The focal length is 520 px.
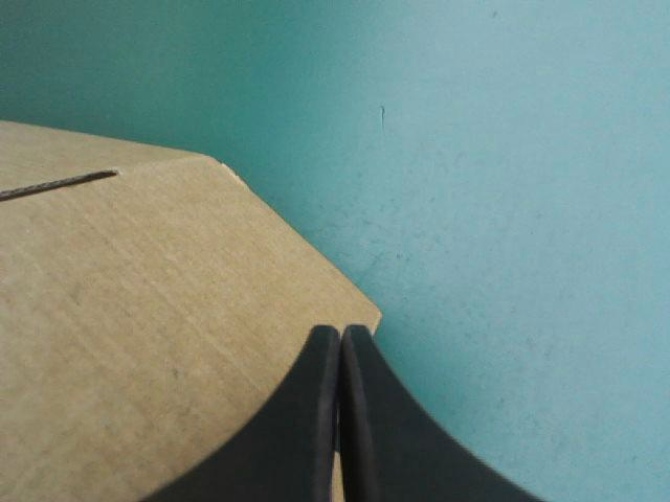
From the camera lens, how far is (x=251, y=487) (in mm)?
61

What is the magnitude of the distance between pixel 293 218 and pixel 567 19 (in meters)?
0.20

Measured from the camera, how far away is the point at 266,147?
0.31 metres

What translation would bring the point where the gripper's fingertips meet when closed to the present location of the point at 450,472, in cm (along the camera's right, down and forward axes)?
(1.3, -0.1, -5.7)

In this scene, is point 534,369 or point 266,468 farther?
point 534,369

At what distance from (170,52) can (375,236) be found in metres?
0.18

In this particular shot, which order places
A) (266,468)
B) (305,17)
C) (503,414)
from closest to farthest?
(266,468)
(503,414)
(305,17)

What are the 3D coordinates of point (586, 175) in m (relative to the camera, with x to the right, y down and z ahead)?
(0.137, -0.028, 0.283)

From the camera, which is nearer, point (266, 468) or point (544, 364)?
point (266, 468)

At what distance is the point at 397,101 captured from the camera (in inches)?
12.04

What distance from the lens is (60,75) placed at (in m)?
0.34

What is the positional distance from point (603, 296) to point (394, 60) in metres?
0.18

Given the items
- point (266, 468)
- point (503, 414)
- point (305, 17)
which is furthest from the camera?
point (305, 17)

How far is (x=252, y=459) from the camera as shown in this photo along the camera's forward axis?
68 millimetres

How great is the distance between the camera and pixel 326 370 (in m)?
0.10

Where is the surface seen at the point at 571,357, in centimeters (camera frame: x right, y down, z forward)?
(12.0, 6.6, 26.5)

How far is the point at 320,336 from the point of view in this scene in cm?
11.0

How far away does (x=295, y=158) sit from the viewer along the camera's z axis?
0.31 meters

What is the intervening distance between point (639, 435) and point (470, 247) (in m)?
0.12

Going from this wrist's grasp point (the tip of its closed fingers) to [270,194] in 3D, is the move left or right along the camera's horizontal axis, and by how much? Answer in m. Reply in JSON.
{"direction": "left", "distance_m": 0.039}

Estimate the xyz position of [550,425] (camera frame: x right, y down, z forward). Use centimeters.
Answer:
(10.7, 9.9, 25.9)

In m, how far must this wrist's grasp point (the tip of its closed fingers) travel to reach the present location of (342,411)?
0.02

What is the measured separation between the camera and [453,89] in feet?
0.99

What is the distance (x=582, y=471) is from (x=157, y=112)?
307 millimetres

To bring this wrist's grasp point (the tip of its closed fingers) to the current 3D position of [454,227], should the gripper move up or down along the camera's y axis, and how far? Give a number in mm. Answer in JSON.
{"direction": "up", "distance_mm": 32}

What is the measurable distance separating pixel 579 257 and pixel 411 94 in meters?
0.13
